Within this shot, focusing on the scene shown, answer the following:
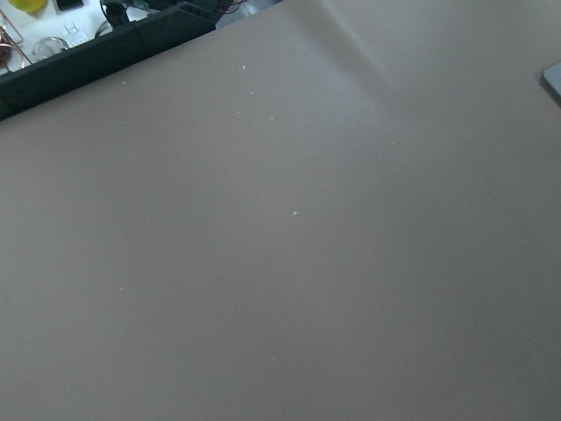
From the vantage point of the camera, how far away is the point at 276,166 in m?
0.506

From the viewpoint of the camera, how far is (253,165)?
1.658 ft

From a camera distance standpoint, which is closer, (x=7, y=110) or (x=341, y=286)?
(x=341, y=286)

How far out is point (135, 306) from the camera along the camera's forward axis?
1.460 feet

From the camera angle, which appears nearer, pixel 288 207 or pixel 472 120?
pixel 288 207

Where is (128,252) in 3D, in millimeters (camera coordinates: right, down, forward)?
(-174, 45, 465)

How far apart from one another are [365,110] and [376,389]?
0.338 m

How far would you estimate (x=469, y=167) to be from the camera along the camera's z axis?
0.511 m

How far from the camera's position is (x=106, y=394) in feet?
1.361

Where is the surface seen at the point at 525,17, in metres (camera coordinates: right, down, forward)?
(0.358, -0.285, 0.593)

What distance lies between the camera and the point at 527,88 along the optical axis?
552mm

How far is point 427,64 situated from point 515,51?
13.2 cm

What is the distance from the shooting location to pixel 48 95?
52.4 cm

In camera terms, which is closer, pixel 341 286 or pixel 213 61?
pixel 341 286

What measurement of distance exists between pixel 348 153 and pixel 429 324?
0.725 feet

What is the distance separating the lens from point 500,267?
47.0cm

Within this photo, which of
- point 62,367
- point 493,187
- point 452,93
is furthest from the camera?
point 452,93

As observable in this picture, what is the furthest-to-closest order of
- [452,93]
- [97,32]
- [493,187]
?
[97,32] → [452,93] → [493,187]

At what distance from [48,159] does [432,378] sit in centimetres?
51.1

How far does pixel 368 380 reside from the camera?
1.397 ft

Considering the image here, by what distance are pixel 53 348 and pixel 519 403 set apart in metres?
0.491

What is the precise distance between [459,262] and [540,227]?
0.371ft

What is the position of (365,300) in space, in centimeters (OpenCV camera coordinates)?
(9.5, 9.7, 45.4)
